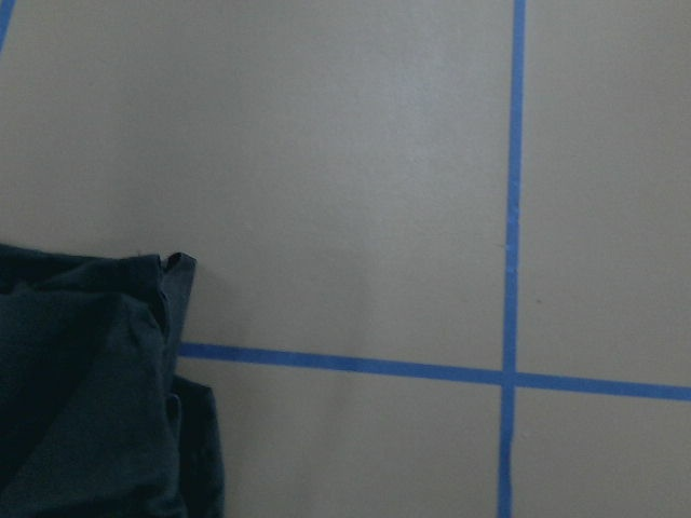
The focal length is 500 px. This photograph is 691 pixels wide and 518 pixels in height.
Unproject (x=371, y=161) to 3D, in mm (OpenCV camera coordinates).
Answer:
(19, -72, 375)

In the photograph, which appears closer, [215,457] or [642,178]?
[215,457]

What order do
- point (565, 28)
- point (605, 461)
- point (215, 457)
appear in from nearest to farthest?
point (215, 457)
point (605, 461)
point (565, 28)

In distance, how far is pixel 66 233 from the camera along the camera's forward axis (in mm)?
343

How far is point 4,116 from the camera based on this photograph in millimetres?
357

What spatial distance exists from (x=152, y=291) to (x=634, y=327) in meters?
0.34

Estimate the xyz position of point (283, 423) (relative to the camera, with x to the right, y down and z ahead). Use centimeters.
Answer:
(-4.2, 10.9, 32.9)

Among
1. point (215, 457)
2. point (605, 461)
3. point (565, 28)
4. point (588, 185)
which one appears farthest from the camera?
point (565, 28)

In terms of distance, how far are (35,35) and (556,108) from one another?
0.41m

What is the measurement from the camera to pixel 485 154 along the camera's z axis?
384 mm

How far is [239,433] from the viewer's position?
12.79 inches

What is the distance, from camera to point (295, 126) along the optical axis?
1.232ft

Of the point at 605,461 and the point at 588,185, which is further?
the point at 588,185

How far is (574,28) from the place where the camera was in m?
0.42

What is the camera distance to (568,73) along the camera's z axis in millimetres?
407

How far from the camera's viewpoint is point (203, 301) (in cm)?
34.1

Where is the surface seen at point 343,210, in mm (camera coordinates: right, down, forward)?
(-2, -34, 364)

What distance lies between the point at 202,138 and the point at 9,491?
253 mm

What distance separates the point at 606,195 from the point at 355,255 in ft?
0.66

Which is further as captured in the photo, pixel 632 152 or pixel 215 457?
pixel 632 152

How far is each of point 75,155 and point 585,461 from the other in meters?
0.41

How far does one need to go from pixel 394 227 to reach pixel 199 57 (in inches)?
7.78

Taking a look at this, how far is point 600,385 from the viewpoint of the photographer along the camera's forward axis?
13.88 inches
